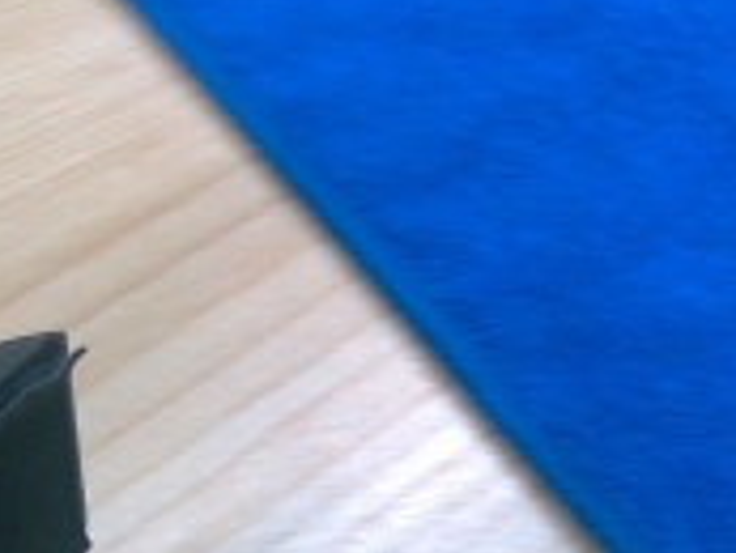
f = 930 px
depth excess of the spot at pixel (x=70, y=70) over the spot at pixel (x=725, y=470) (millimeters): 42
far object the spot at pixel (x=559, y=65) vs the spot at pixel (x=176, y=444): spot at pixel (x=559, y=65)
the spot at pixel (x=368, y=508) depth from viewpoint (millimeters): 130
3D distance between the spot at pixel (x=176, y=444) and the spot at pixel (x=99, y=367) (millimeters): 18
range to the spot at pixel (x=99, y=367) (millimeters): 142
